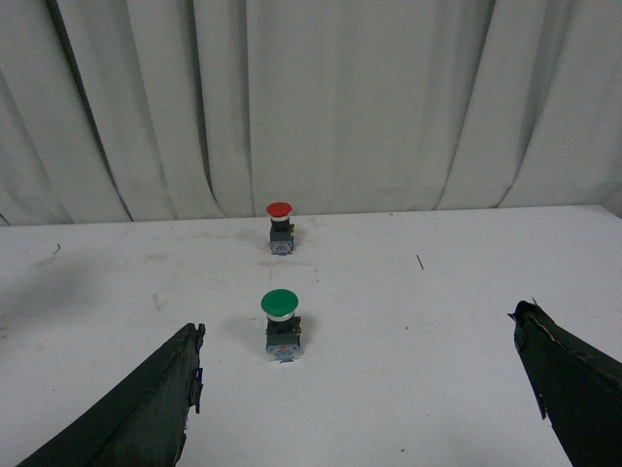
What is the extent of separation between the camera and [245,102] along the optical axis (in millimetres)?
584

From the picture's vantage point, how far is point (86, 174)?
2.124 ft

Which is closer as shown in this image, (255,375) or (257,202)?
(255,375)

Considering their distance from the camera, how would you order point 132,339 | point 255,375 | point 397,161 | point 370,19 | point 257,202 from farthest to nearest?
point 257,202, point 397,161, point 370,19, point 132,339, point 255,375

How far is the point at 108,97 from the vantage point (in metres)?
0.573

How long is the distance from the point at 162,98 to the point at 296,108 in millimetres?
198

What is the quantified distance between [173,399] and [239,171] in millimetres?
594

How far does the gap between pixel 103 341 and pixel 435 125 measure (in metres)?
0.564

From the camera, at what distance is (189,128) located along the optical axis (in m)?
0.597

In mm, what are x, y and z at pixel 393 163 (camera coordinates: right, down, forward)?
(138, -126, 654)

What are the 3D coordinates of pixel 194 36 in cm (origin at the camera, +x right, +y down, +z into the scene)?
(-16.4, -28.3, 53.9)

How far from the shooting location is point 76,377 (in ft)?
1.364

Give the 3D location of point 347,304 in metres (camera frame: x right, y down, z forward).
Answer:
(0.047, 0.086, 0.506)

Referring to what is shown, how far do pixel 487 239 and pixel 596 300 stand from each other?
0.174m

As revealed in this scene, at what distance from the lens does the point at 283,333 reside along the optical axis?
1.335 feet

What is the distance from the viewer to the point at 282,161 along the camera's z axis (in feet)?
2.112

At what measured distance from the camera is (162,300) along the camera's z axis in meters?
0.523

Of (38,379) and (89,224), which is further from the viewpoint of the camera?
(89,224)

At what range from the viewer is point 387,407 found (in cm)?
37.3

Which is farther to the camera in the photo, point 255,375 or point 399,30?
point 399,30

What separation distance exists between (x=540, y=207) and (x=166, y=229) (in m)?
0.693

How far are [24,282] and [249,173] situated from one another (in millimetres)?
374

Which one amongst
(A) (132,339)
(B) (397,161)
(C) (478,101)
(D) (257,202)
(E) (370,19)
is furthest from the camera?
(D) (257,202)
